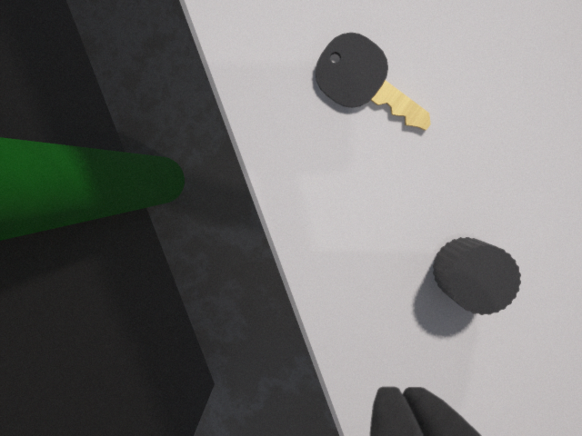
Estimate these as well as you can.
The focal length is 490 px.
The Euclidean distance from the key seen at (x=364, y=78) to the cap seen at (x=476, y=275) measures 8 cm.
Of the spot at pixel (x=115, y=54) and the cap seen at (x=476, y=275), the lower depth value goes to the cap seen at (x=476, y=275).
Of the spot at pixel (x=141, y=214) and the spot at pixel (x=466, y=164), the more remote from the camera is the spot at pixel (x=141, y=214).
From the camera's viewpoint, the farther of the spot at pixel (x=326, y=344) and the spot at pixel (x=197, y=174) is the spot at pixel (x=197, y=174).
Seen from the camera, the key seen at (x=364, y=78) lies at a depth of 18 cm.
